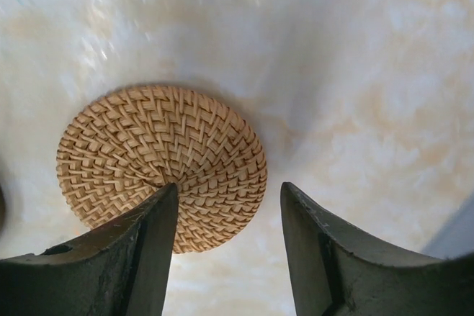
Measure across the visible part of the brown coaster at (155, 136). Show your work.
Physical span ~ 9.7 cm
Opposite edges: (63, 136), (262, 195)
Span in the image = sqrt((262 - 63)**2 + (195 - 136)**2) = 208 px
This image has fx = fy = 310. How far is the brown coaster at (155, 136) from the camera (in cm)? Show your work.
Distance = focal length * physical span / span in the image = 310 * 9.7 / 208 = 14.5 cm
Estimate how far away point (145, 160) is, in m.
0.144
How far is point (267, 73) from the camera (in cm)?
13.4
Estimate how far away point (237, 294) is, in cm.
20.7
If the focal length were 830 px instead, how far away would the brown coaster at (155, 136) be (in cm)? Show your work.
Distance = focal length * physical span / span in the image = 830 * 9.7 / 208 = 38.7 cm
